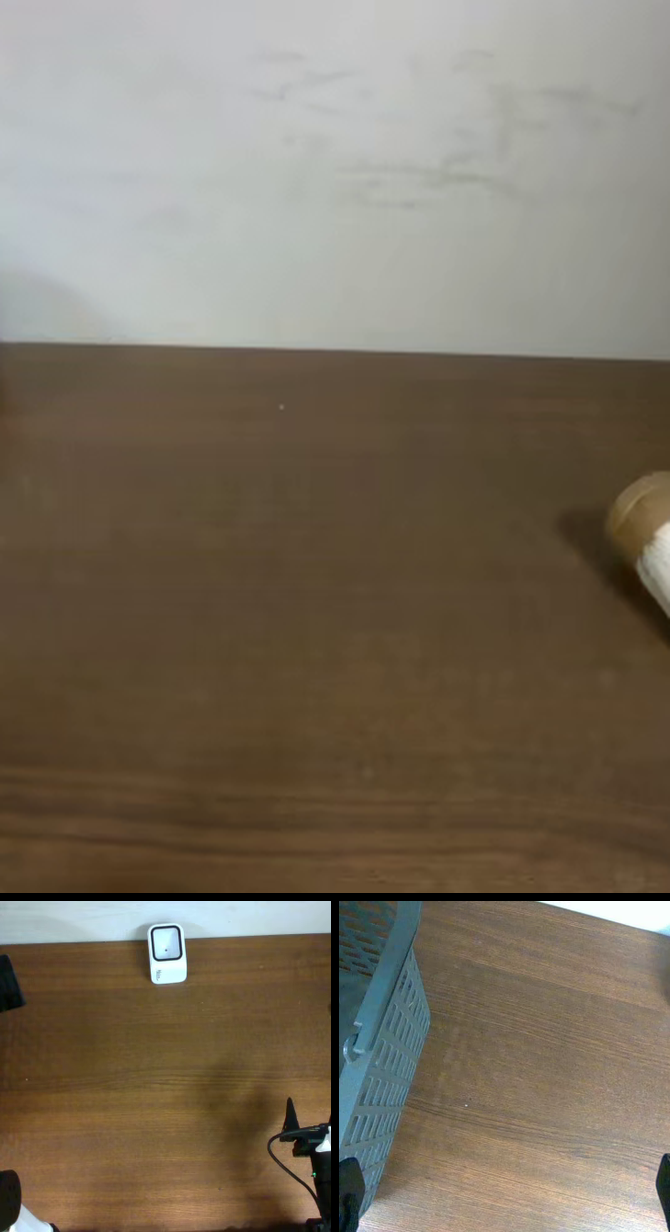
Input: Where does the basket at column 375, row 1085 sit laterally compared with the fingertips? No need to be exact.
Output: I need to move sideways to line up with the basket at column 375, row 1085, and the move is 13 cm to the left.
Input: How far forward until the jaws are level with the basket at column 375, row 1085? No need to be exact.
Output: The basket at column 375, row 1085 lies ahead of the gripper tips, along the gripper axis, by 18 cm.
